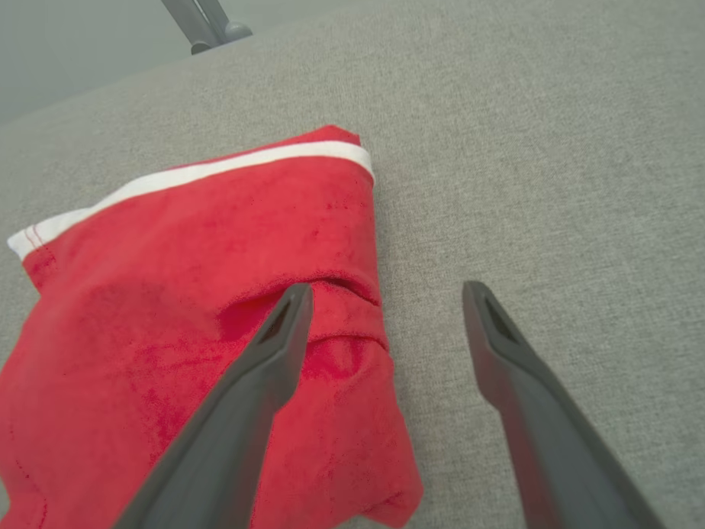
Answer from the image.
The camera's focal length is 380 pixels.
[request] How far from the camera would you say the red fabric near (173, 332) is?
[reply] 141 mm
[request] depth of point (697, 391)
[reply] 126 mm
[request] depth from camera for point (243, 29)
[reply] 586 mm
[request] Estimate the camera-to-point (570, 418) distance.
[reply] 65 mm
